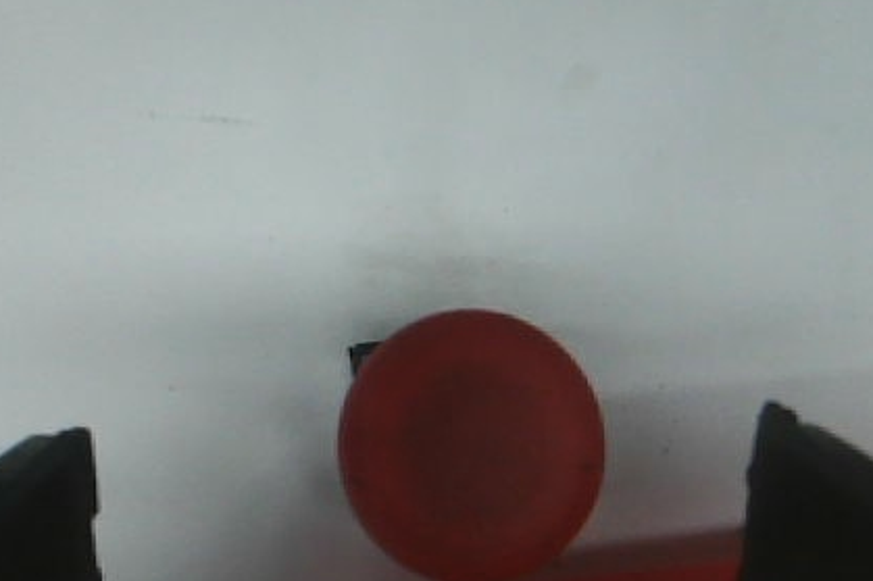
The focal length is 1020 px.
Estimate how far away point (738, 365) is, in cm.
22.9
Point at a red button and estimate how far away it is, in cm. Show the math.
Position in the image: (471, 425)
Edges: (338, 446), (603, 446)
Size in pixels = 603 − 338 = 265 px
Real size ≈ 3.9 cm
Distance = focal length × real size / size in pixels = 1020 × 3.9 / 265 = 15.0 cm
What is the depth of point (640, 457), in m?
0.222
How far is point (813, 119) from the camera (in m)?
0.242
